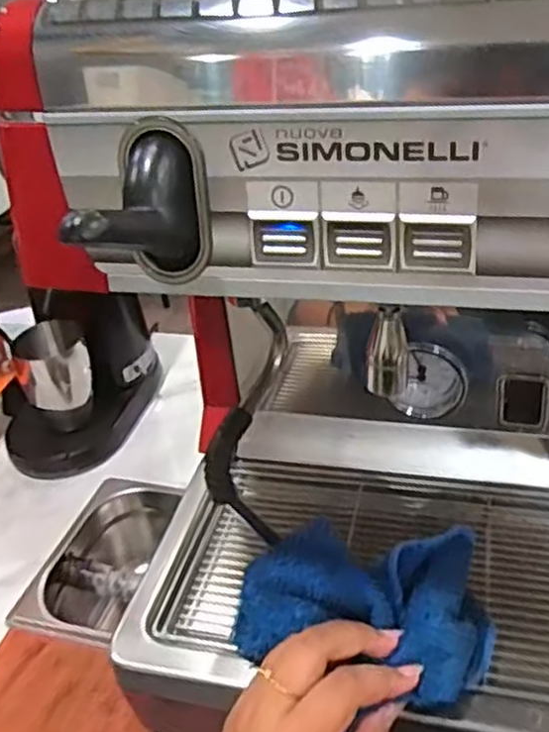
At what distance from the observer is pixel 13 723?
584mm

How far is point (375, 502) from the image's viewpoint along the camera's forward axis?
50.9 centimetres

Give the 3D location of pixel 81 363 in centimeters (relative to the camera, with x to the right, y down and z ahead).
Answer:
(-20.5, -0.6, 79.1)

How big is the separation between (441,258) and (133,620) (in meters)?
0.299

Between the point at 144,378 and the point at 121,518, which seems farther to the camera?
the point at 144,378

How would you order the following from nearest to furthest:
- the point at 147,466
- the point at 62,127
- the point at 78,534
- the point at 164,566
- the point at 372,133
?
the point at 372,133 → the point at 62,127 → the point at 164,566 → the point at 78,534 → the point at 147,466

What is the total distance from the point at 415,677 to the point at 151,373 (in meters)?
0.573

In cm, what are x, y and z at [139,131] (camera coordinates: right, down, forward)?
(-5.4, -9.4, 28.3)

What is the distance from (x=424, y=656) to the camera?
381mm

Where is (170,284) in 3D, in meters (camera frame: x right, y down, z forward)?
(-0.043, -0.034, 0.301)

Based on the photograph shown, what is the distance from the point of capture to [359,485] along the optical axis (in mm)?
516

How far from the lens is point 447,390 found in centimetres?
50.1

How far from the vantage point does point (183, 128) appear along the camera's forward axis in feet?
0.902

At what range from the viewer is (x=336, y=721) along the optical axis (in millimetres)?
349

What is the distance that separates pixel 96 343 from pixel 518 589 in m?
0.517

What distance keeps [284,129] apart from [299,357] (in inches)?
15.42

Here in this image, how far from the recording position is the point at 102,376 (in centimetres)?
81.7

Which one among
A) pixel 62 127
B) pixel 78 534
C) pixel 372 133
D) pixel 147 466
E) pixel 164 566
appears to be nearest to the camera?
pixel 372 133

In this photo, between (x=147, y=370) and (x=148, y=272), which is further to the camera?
(x=147, y=370)

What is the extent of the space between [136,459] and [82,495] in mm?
82

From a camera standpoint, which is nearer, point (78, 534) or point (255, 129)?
point (255, 129)

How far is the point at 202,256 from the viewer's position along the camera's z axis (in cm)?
29.2

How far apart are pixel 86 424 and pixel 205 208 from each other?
0.561 meters
